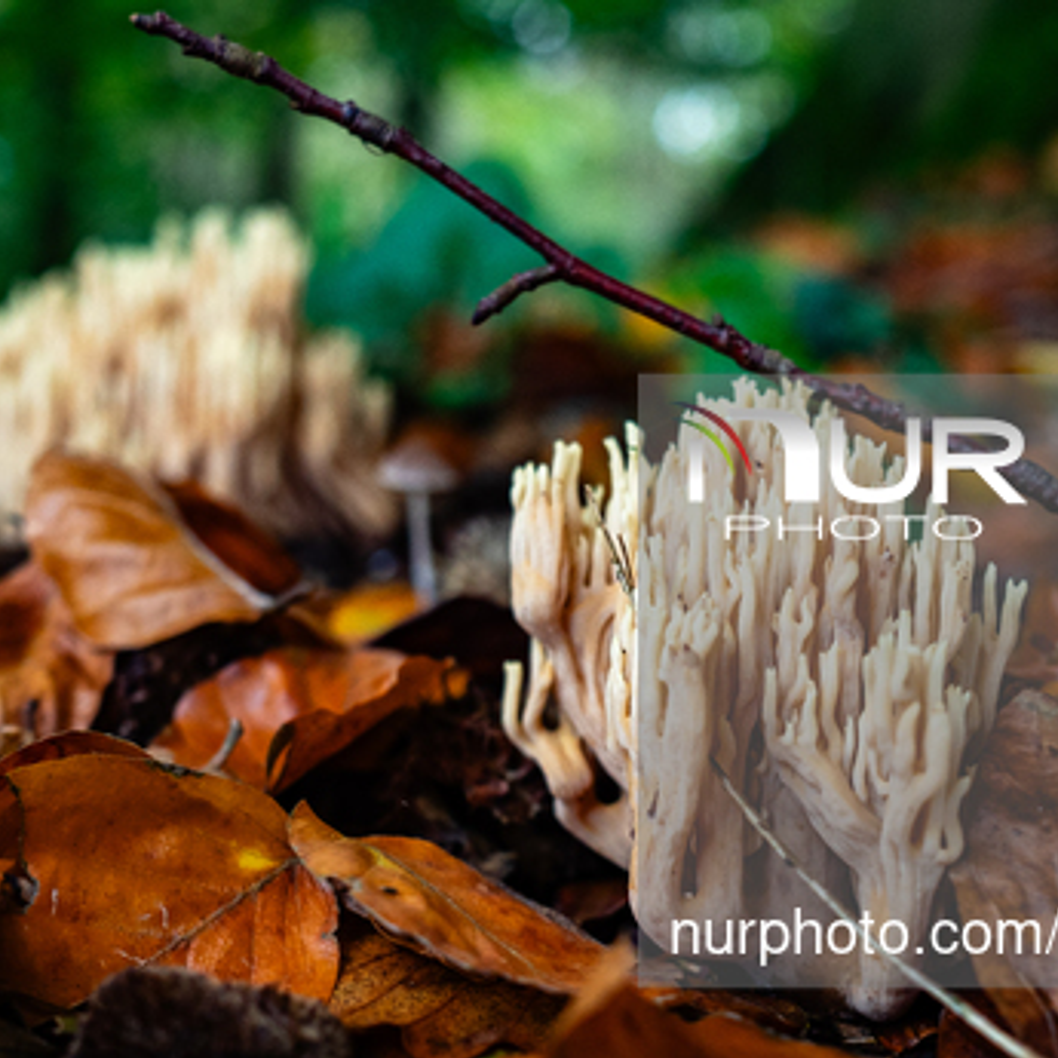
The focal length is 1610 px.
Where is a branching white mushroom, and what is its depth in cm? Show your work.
Position in the image: (752, 685)
Edge pixels: (525, 470), (949, 863)
Apparent size = sqrt((949 - 525)^2 + (863 - 470)^2) = 578 px
True size ≈ 8.1 cm
Depth = focal length * true size / apparent size = 1610 * 8.1 / 578 = 22.6 cm
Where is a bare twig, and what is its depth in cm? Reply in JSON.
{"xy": [924, 979], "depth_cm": 21.0}
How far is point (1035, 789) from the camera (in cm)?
22.7
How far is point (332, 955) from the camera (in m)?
0.228
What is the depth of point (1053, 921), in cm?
21.9
